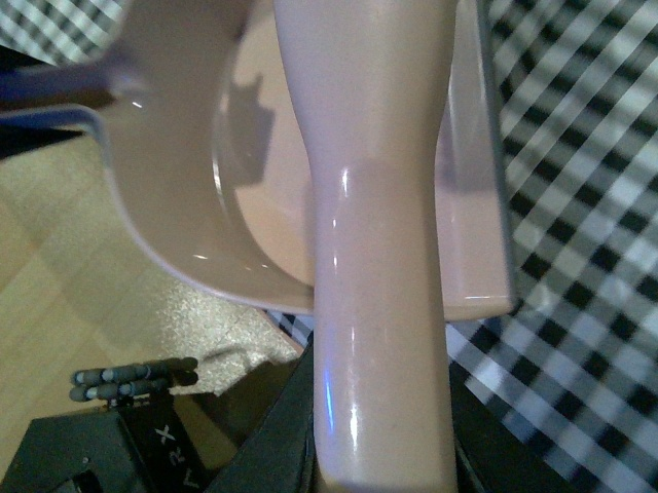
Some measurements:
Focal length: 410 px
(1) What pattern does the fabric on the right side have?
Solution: A checked, gingham-like pattern
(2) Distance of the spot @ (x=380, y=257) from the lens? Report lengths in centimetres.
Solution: 7.2 centimeters
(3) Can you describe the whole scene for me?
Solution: A long, glossy, pale object fills the middle of the view, in front of a similarly coloured shiny item with curved sides. Behind them is a black and white checked cloth, with a light wood-like surface to the left. Dark equipment with pale lettering sits in the lower left corner.
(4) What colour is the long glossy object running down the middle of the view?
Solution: Pale pinkish beige
